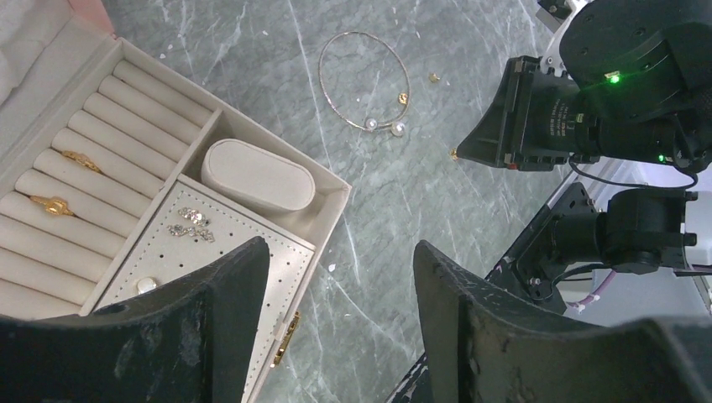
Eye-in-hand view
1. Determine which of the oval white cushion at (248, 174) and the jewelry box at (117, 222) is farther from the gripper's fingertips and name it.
the jewelry box
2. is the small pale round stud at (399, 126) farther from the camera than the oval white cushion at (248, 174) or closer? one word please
farther
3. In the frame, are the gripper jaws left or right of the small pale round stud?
left
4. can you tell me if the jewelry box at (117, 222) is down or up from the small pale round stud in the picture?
down
